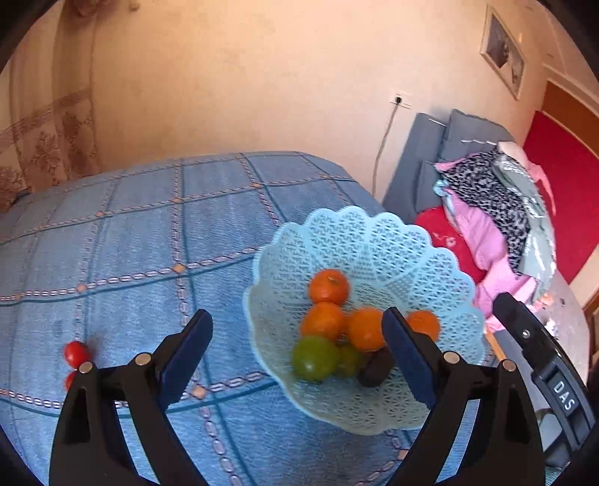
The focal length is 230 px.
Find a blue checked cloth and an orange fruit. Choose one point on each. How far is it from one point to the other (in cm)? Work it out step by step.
Blue checked cloth: pixel (109, 262), depth ≈ 19.8 cm
Orange fruit: pixel (329, 286), depth ≈ 19.7 cm
Gap in the image plane ≈ 24.4 cm
Depth gap = 19.8 − 19.7 = 0.1 cm
Straight-line distance = √(gap in the image plane² + depth gap²) = √(24.4² + 0.1²) = 24.4 cm
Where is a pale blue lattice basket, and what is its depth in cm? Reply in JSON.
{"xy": [389, 262], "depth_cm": 24.8}
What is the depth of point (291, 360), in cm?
14.6
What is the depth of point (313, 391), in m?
0.133
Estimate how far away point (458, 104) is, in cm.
112.7
